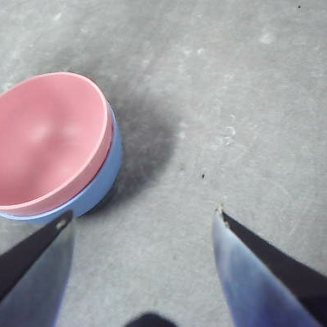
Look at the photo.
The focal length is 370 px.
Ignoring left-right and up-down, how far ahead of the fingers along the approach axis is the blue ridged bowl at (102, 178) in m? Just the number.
0.167

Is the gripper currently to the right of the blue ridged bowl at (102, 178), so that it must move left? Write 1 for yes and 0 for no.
1

